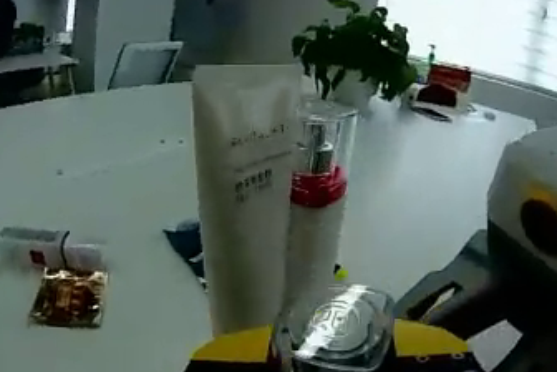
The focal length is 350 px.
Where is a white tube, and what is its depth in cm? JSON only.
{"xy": [246, 105], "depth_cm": 12.7}
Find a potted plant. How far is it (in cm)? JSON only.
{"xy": [352, 57], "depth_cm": 94.4}
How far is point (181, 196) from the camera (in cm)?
40.0
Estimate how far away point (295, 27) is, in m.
2.653
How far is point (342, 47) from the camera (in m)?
0.947
